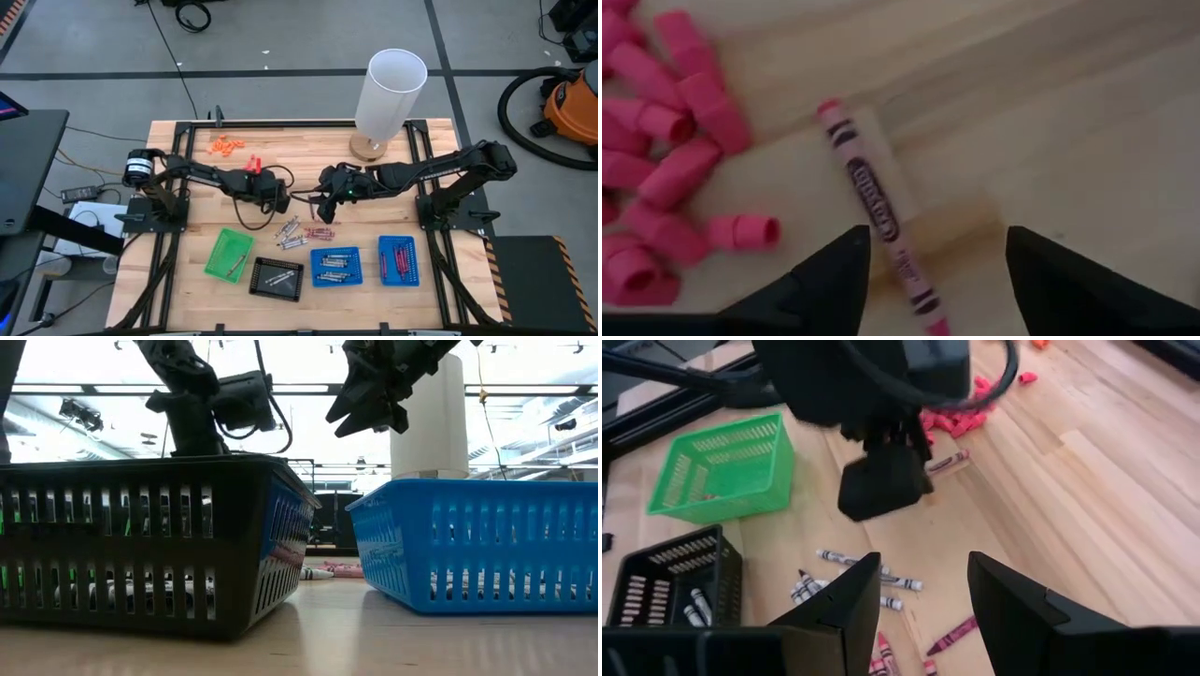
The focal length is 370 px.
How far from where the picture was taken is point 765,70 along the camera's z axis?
0.123m

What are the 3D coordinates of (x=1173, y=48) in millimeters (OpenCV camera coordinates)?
(102, -45, 135)

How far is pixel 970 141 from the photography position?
0.128 meters

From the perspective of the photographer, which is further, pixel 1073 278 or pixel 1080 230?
pixel 1080 230

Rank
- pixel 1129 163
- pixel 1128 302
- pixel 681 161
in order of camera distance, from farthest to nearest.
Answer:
pixel 1129 163 → pixel 681 161 → pixel 1128 302

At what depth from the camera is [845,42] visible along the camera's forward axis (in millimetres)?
125

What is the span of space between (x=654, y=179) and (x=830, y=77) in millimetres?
62

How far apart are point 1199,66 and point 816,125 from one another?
5.65 inches

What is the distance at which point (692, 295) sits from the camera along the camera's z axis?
11.9 cm

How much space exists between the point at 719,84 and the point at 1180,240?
0.567 feet

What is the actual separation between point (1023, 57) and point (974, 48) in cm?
1.8

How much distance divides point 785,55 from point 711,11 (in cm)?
2.7

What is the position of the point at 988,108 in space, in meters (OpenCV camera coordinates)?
(0.031, -0.021, 0.129)

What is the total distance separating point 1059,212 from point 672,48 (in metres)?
0.137

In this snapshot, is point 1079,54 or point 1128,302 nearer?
point 1128,302

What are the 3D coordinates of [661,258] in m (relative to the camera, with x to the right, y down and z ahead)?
(-0.077, 0.029, 0.117)

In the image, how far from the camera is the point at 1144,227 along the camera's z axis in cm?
13.3

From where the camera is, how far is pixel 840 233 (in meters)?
0.123

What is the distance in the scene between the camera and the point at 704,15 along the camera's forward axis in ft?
0.399

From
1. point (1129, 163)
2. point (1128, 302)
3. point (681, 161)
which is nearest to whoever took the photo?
point (1128, 302)

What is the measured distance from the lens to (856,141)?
0.406 ft

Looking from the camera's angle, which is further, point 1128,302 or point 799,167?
point 799,167

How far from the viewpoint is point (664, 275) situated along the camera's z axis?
0.117 metres
